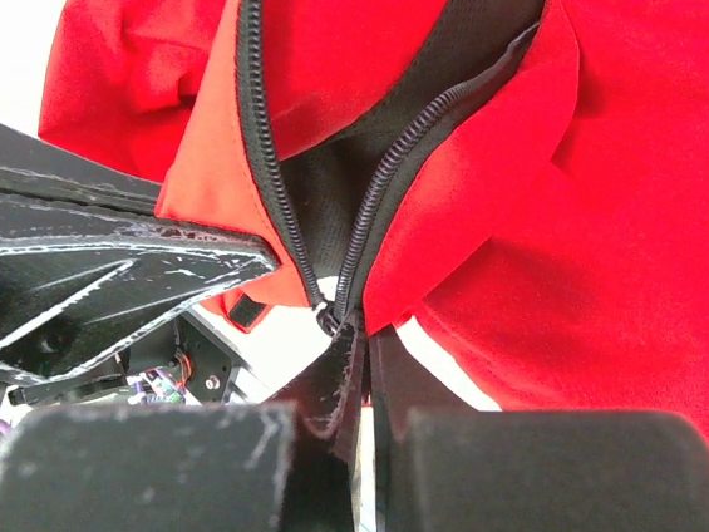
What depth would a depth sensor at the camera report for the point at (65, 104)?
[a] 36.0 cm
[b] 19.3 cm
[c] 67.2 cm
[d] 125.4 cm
a
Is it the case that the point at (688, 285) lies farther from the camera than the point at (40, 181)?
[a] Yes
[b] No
a
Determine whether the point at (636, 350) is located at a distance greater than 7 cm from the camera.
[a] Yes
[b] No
a
